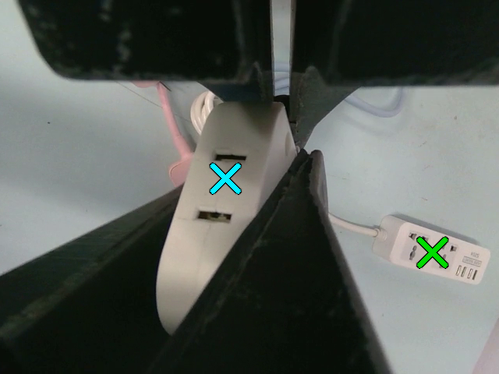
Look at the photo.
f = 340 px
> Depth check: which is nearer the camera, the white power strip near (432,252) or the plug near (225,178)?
The plug
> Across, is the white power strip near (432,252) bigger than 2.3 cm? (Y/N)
Y
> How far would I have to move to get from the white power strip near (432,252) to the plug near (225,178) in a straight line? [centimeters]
38.2 cm
